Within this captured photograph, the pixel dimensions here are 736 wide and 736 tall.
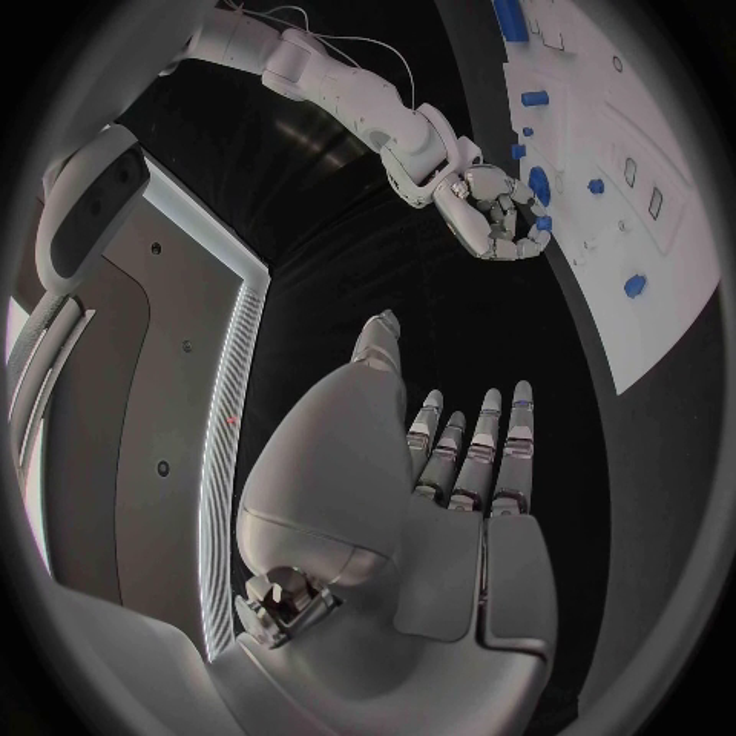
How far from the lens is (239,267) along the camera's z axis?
4.745ft

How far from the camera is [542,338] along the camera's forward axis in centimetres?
49.5

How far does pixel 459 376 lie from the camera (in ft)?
2.001

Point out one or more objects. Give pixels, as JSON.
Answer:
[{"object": "board", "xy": [644, 170]}]

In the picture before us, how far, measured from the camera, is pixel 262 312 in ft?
5.098

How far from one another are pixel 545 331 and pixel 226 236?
205.5 cm

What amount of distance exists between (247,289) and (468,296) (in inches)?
63.06

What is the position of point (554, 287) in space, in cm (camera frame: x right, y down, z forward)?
(58.2, -21.0, 49.9)

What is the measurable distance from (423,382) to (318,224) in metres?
1.248

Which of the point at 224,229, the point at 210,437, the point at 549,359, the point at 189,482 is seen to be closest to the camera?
the point at 549,359

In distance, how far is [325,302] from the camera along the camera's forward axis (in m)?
1.093

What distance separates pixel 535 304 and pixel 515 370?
0.629 ft

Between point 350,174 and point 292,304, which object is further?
point 292,304

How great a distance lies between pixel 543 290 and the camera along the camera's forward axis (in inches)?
20.43

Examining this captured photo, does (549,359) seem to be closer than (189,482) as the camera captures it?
Yes

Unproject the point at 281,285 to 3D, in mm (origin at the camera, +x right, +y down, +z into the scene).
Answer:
(-688, -516, 1488)

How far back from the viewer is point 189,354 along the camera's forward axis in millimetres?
1061

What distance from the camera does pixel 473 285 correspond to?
0.663m
